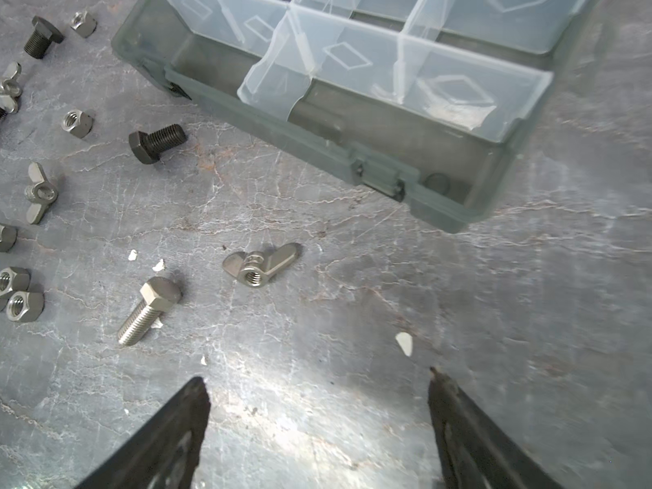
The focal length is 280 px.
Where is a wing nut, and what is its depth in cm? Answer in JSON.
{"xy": [261, 264], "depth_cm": 18.2}
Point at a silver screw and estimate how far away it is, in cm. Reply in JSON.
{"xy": [149, 311], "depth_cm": 19.5}
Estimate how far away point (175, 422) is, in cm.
7.6
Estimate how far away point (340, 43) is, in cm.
16.9
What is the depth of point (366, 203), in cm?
18.9
